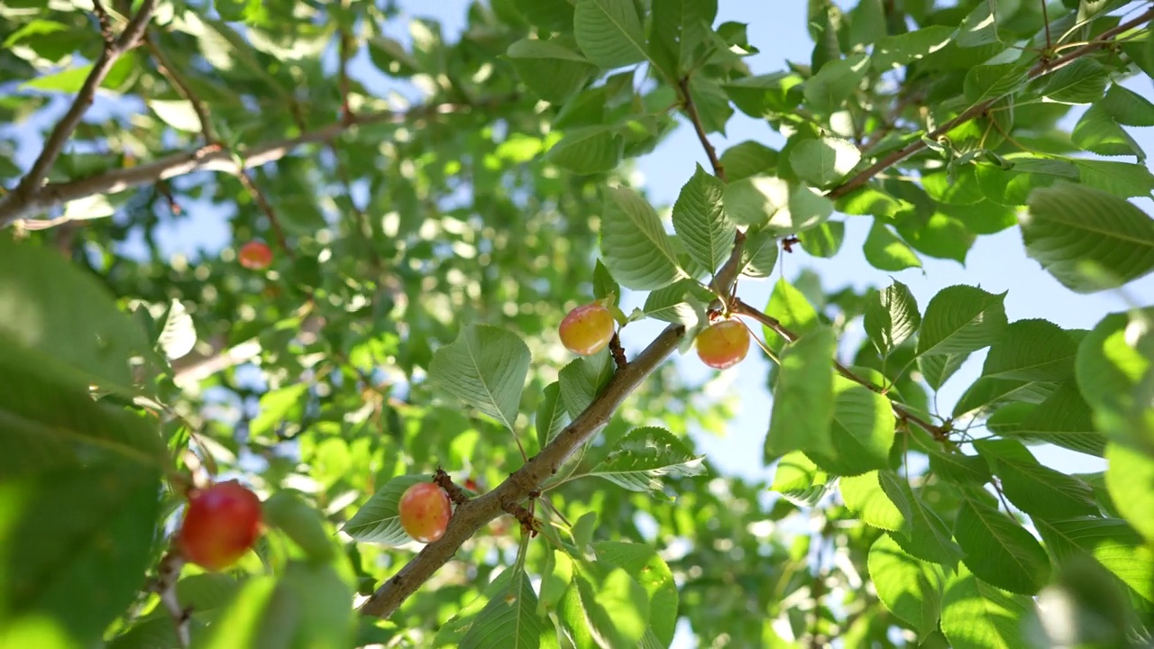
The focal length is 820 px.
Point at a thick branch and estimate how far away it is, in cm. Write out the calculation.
Pixel: (522, 477)
Opposite edges: (362, 613), (683, 332)
Apparent span = √((683 - 362)² + (613 - 332)²) = 427 px
Physical span ≈ 17.6 cm
Distance from the camera = focal length · physical span / apparent span = 820 · 17.6 / 427 = 33.8 cm
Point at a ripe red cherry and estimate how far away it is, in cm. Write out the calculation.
Pixel: (219, 525)
Opposite edges: (192, 562), (247, 489)
Apparent span = √((247 - 192)² + (562 - 489)²) = 91 px
Physical span ≈ 2.4 cm
Distance from the camera = focal length · physical span / apparent span = 820 · 2.4 / 91 = 21.6 cm
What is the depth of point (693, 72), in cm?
43.8
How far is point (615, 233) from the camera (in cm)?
30.8
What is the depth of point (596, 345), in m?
0.35
